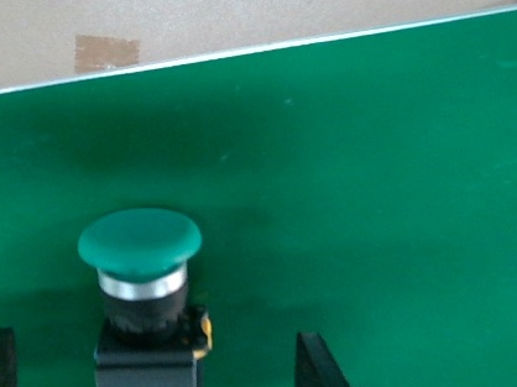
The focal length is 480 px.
The true length of the green-capped button, not its pixel size, is 0.04 meters.
The real-world distance between the green tray at (379, 186) and the green-capped button at (136, 245) is approximately 0.08 meters.
